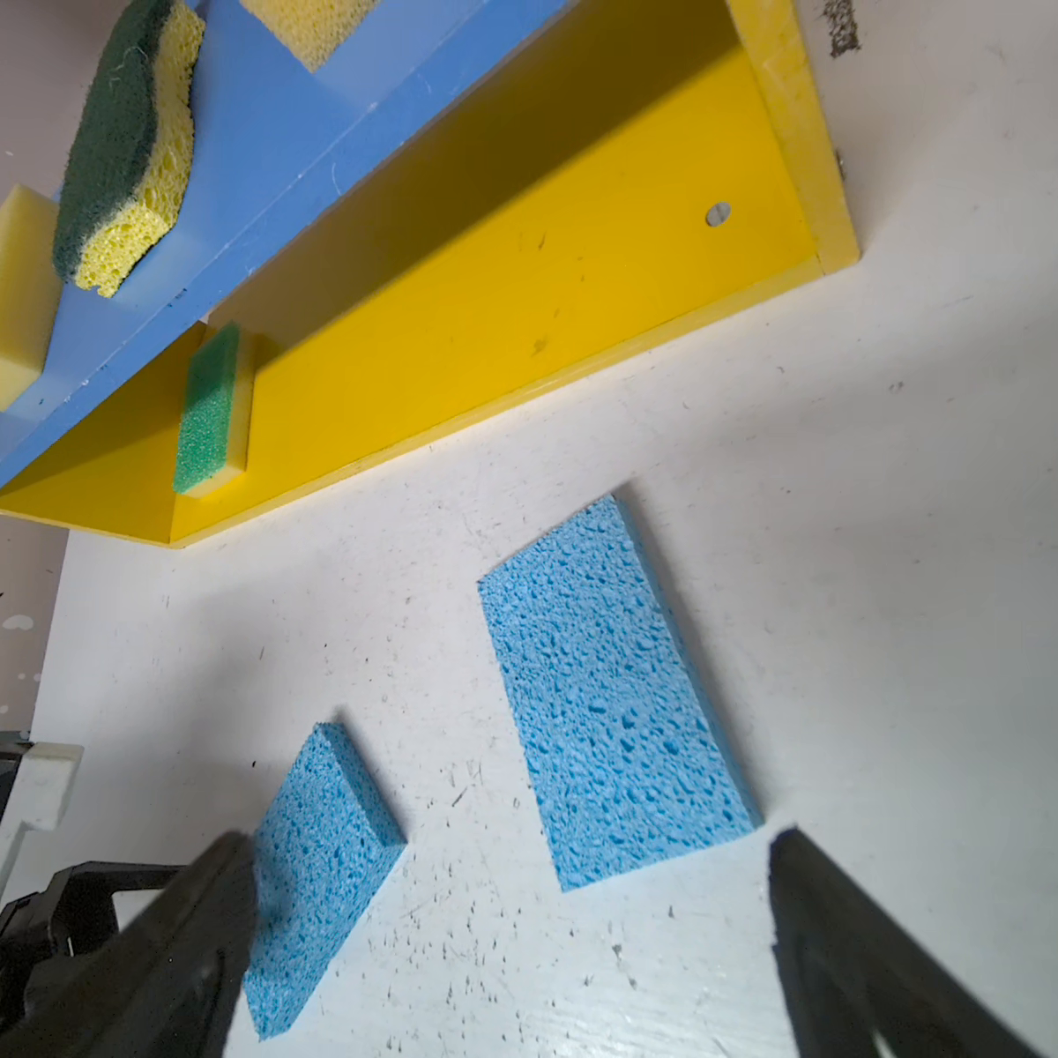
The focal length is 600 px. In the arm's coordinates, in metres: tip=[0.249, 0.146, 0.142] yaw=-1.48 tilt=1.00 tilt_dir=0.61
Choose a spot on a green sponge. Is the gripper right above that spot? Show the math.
Green sponge: pixel (212, 450)
Going straight down, the gripper lands at: (744, 805)
Gap right in the picture: about -0.338 m
Gap up in the picture: about 0.207 m
Picture right, in the arm's axes = (cos(yaw), sin(yaw)) = (cos(-1.48), sin(-1.48)) = (0.091, -0.996)
Picture up, in the arm's axes = (-sin(yaw), cos(yaw)) = (0.996, 0.091)
Move = gap right * picture right + gap up * picture up = -0.338 * (0.091, -0.996) + 0.207 * (0.996, 0.091) = (0.175, 0.355) m
Target = tip + move = (0.249, 0.146) + (0.175, 0.355) = (0.424, 0.501) m
Length of the move = sqrt(0.175^2 + 0.355^2) = 0.396 m
Lined up (within 0.02 m)? 0.396 >= 0.02, so no
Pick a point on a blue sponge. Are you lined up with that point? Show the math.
Blue sponge: pixel (635, 777)
Going straight down, the gripper lands at: (744, 805)
Gap right in the picture: about -0.035 m
Gap up in the picture: about 0.007 m
Picture right, in the arm's axes = (cos(yaw), sin(yaw)) = (cos(-1.48), sin(-1.48)) = (0.091, -0.996)
Picture up, in the arm's axes = (-sin(yaw), cos(yaw)) = (0.996, 0.091)
Move = gap right * picture right + gap up * picture up = -0.035 * (0.091, -0.996) + 0.007 * (0.996, 0.091) = (0.004, 0.035) m
Target = tip + move = (0.249, 0.146) + (0.004, 0.035) = (0.253, 0.181) m
Length of the move = sqrt(0.004^2 + 0.035^2) = 0.035 m
Lined up (within 0.02 m)? 0.035 >= 0.02, so no
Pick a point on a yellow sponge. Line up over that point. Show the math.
Yellow sponge: pixel (0, 339)
Going straight down, the gripper lands at: (744, 805)
Gap right in the picture: about -0.297 m
Gap up in the picture: about 0.203 m
Picture right, in the arm's axes = (cos(yaw), sin(yaw)) = (cos(-1.48), sin(-1.48)) = (0.091, -0.996)
Picture up, in the arm's axes = (-sin(yaw), cos(yaw)) = (0.996, 0.091)
Move = gap right * picture right + gap up * picture up = -0.297 * (0.091, -0.996) + 0.203 * (0.996, 0.091) = (0.175, 0.314) m
Target = tip + move = (0.249, 0.146) + (0.175, 0.314) = (0.424, 0.460) m
Length of the move = sqrt(0.175^2 + 0.314^2) = 0.359 m
Lined up to begin with (within 0.02 m)? 0.359 >= 0.02, so no
